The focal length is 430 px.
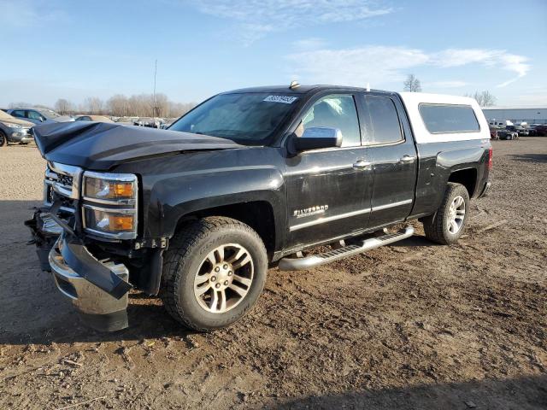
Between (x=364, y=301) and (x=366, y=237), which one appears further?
(x=366, y=237)

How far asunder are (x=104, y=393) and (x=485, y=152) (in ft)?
18.2

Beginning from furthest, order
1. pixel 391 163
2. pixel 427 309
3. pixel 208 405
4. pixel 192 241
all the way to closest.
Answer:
1. pixel 391 163
2. pixel 427 309
3. pixel 192 241
4. pixel 208 405

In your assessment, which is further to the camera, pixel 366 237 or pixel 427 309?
pixel 366 237

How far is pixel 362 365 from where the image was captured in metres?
2.93

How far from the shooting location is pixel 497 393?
8.71 feet

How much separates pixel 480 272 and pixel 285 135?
2.77 meters

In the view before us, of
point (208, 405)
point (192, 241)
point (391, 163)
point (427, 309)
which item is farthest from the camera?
point (391, 163)

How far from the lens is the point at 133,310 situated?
3666 millimetres

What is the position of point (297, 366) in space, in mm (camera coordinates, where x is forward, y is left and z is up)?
(2908, -163, -1079)

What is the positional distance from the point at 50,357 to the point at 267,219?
1.86 m

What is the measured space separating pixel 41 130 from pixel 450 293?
4.00m

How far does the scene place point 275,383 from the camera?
2.72m

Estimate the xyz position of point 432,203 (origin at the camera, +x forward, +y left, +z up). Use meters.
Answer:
(5.29, -1.93, 0.02)

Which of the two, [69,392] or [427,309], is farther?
[427,309]

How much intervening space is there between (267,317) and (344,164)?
1556 millimetres

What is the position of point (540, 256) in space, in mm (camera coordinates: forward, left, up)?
(5312, -3268, -633)

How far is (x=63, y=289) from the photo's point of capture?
2.95 metres

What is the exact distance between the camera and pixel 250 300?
346 cm

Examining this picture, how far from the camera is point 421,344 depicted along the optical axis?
10.5 feet

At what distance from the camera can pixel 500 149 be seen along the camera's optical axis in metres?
26.7

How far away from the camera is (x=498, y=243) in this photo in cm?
587

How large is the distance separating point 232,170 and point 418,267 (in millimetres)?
2713
